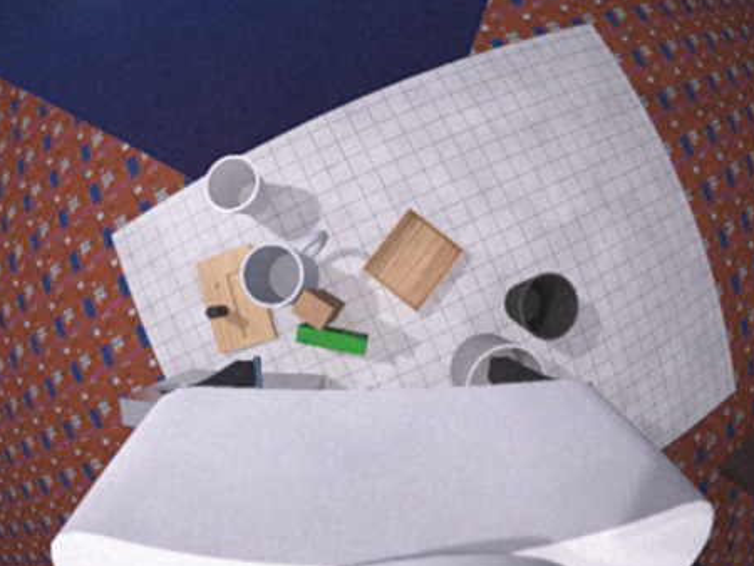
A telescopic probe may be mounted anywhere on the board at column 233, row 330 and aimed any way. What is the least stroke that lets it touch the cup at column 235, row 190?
36 mm

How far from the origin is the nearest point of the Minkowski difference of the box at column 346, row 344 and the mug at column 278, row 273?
25 mm

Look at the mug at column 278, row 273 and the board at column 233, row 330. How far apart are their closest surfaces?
9 mm

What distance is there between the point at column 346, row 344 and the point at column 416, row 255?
140 mm

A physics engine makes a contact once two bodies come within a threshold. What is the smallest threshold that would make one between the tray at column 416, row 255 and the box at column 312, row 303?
44 mm

